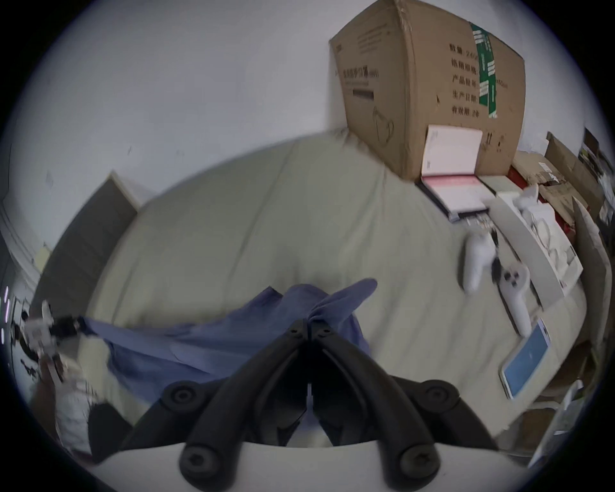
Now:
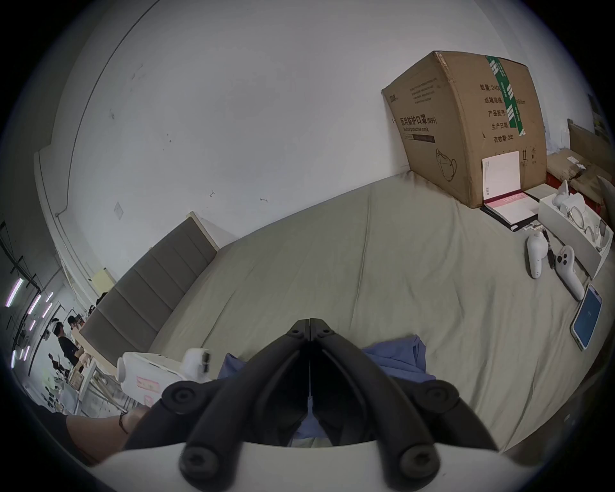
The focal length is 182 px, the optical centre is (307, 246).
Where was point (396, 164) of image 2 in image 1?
[331, 120]
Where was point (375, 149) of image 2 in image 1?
[309, 100]
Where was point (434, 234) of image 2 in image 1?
[342, 207]
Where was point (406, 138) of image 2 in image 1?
[347, 93]
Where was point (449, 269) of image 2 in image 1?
[346, 257]
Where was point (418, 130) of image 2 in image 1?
[358, 85]
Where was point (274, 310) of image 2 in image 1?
[162, 284]
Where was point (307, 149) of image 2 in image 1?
[231, 96]
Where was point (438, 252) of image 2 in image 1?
[340, 231]
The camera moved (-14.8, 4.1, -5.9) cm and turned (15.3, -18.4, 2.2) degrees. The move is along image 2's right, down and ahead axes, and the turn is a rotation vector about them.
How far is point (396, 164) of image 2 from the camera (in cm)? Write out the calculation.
Same point in image 1: (331, 120)
Lens distortion: too large to triangulate
Estimated depth: about 92.0 cm
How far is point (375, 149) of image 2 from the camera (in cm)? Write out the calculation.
Same point in image 1: (309, 100)
Lens distortion: too large to triangulate
Estimated depth: about 89.4 cm
